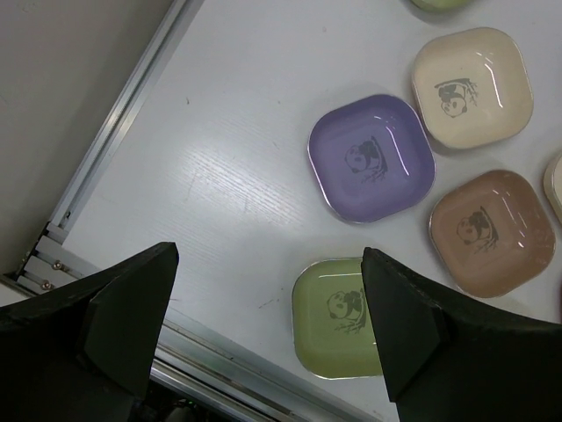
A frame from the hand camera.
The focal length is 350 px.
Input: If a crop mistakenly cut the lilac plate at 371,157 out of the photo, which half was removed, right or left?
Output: right
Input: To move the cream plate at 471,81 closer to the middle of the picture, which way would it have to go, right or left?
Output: left
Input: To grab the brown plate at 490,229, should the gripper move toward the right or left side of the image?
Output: right
